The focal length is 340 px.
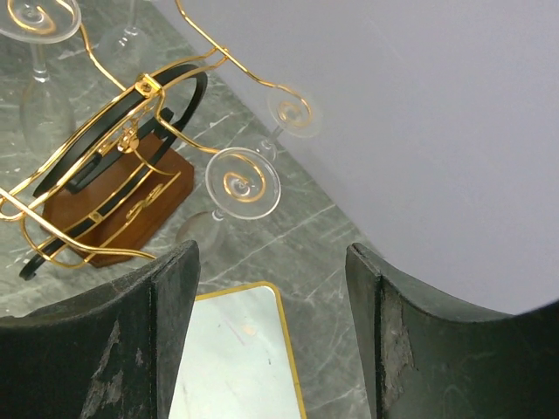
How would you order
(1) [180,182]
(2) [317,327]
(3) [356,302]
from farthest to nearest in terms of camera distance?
(2) [317,327] > (1) [180,182] > (3) [356,302]

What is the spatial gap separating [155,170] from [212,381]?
0.297 meters

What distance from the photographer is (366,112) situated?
538mm

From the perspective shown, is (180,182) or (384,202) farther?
(384,202)

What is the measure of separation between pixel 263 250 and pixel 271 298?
0.580ft

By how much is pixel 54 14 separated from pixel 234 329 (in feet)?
1.190

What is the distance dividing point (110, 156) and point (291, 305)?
1.256 feet

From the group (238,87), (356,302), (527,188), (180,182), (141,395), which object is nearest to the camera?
(141,395)

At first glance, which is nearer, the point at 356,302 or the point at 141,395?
the point at 141,395

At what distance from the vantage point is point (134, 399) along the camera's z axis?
0.083m

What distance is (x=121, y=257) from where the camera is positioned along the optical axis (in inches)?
18.84

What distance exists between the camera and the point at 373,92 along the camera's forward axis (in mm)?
512

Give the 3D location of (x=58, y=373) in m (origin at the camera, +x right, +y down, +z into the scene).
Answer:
(-0.038, 0.028, 0.057)

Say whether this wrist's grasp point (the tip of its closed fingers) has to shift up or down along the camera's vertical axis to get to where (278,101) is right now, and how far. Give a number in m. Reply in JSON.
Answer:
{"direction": "up", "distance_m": 0.131}

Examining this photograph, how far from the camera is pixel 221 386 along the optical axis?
407 millimetres

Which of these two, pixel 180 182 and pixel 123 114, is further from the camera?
pixel 180 182

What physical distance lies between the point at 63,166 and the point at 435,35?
42.3 centimetres

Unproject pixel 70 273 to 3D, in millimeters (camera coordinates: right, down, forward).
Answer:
(-287, 88, 452)

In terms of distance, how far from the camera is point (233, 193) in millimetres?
305

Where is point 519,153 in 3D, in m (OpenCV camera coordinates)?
(0.299, -0.069, 0.436)

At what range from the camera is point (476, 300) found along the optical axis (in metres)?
0.638

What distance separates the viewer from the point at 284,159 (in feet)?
2.259

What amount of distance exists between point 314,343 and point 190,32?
24.32 inches

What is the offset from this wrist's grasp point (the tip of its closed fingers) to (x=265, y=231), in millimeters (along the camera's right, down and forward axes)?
(-34, 27, 463)

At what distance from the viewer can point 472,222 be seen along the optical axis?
0.541 metres

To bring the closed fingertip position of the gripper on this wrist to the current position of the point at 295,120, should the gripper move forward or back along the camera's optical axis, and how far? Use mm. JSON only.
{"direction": "forward", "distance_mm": 224}

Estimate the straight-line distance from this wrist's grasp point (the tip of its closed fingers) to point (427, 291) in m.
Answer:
0.071
